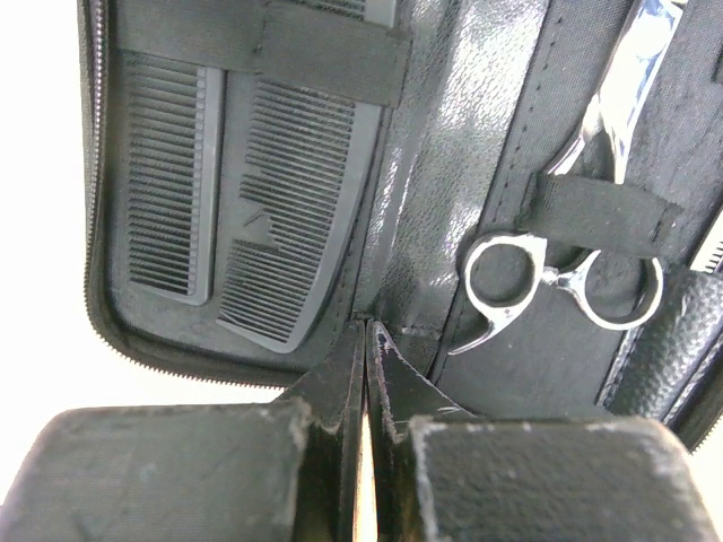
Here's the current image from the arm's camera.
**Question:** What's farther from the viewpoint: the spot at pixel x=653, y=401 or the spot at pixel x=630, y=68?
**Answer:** The spot at pixel x=653, y=401

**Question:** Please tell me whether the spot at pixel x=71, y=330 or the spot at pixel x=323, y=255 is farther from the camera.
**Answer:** The spot at pixel x=71, y=330

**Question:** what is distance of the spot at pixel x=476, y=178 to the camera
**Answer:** 0.126 metres

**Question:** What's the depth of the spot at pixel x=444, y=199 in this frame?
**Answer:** 0.129 metres

